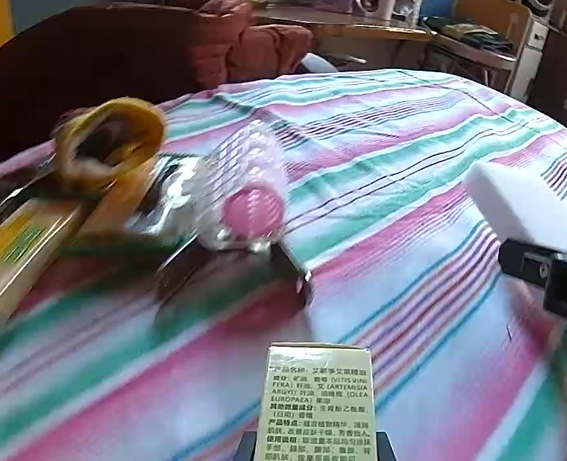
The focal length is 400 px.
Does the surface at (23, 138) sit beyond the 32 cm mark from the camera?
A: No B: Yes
B
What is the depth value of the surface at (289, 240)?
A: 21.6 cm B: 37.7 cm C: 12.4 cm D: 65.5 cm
A
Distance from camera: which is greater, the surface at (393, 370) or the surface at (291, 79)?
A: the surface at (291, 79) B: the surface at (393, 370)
A
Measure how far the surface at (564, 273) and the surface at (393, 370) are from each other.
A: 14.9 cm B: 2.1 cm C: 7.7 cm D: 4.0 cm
C
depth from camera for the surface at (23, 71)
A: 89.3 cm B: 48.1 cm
B
